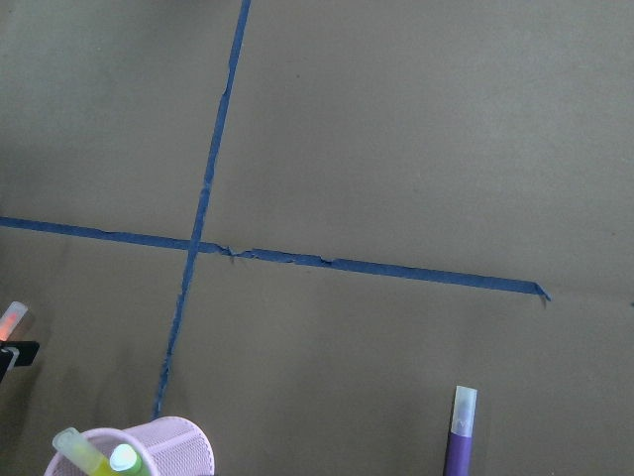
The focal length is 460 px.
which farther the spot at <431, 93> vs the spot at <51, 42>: The spot at <51, 42>.
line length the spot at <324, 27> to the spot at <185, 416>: 0.402 m.
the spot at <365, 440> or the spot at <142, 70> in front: The spot at <365, 440>.
